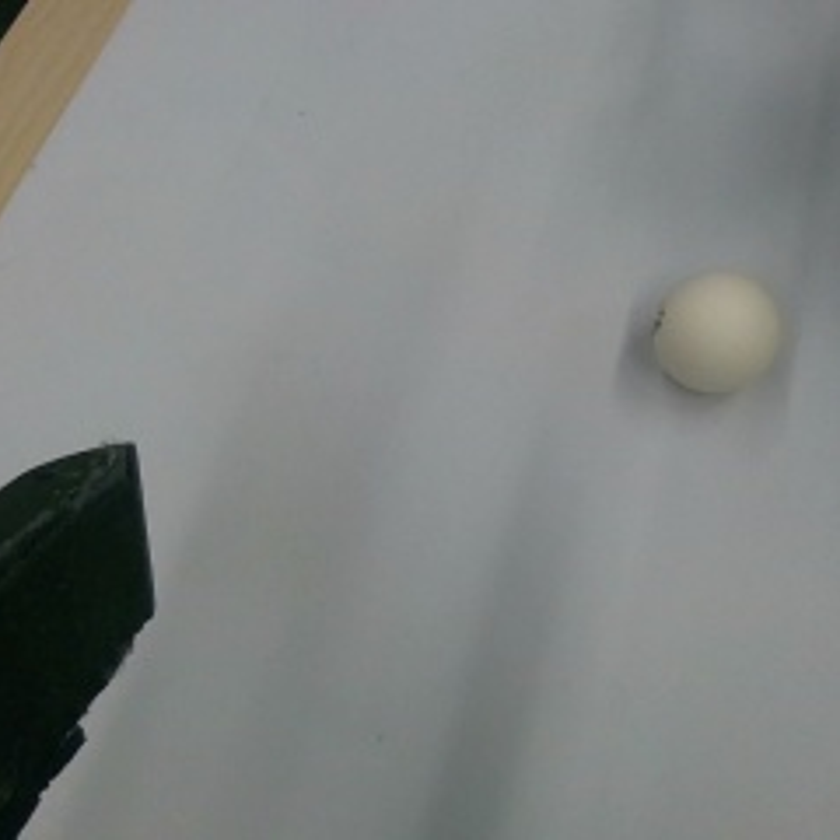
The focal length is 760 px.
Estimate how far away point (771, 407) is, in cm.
25.9
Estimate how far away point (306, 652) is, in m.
0.249
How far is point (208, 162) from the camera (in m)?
0.347
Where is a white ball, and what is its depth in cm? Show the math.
Location: (715, 334)
Endpoints: (656, 332), (778, 332)
Apparent size = 778 - 656 = 122 px
Physical size ≈ 3.8 cm
Distance from the camera = focal length * physical size / apparent size = 760 * 3.8 / 122 = 23.7 cm
